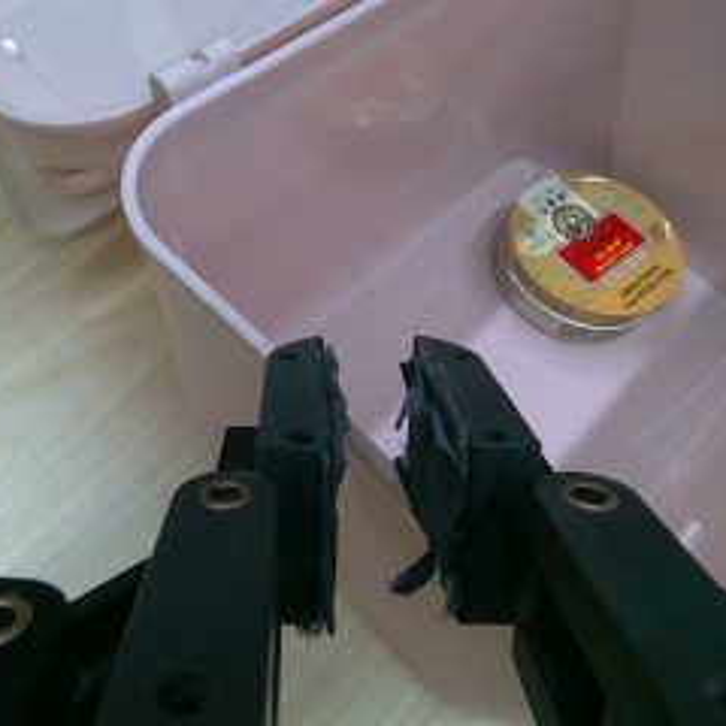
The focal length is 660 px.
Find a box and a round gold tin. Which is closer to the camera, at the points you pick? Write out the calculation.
Box: pixel (325, 179), depth ≈ 20.3 cm
Round gold tin: pixel (594, 258), depth ≈ 25.5 cm
Comparison: 20.3 < 25.5
Closer: box
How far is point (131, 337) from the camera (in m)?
0.256
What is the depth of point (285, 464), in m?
0.078
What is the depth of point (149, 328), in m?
0.258
